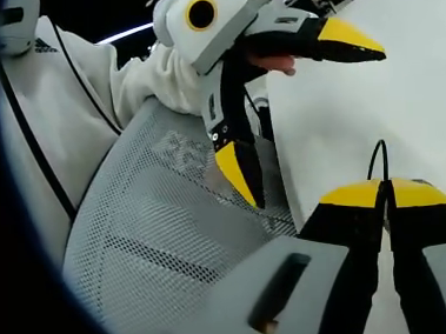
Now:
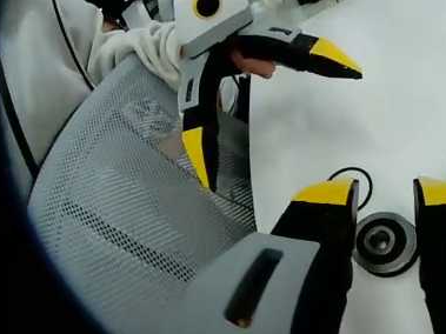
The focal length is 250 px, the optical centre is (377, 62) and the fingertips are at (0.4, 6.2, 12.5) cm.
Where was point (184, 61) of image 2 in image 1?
[200, 80]
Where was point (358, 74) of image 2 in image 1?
[380, 54]
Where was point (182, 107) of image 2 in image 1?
[210, 127]
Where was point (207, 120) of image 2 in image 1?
[237, 132]
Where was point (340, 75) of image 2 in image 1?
[360, 59]
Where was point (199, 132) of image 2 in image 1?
[231, 147]
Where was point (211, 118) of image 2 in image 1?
[241, 128]
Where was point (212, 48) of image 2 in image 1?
[224, 57]
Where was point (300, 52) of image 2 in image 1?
[310, 41]
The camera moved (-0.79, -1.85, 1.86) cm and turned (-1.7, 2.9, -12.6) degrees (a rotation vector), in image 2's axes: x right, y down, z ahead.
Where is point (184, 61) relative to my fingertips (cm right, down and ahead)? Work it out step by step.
Match in image 1: (200, 80)
Lens distortion: too large to triangulate
Depth by eye ≈ 18.9 cm
Right of the camera ≈ -18.7 cm
Down from the camera ≈ 0.0 cm
From the fingertips = (right, down, depth) − fingertips = (-18.7, 0.0, 18.9) − (0.4, 6.2, 12.5) = (-19.1, -6.2, 6.4) cm
Is that point where the fingertips would close? no
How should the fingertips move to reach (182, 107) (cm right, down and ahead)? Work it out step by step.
Match in image 1: (210, 127)
Lens distortion: too large to triangulate
Depth by eye ≈ 15.8 cm
Right of the camera ≈ -16.1 cm
Down from the camera ≈ 3.8 cm
From the fingertips = (right, down, depth) − fingertips = (-16.1, 3.8, 15.8) − (0.4, 6.2, 12.5) = (-16.5, -2.4, 3.3) cm
Is that point where the fingertips would close? no
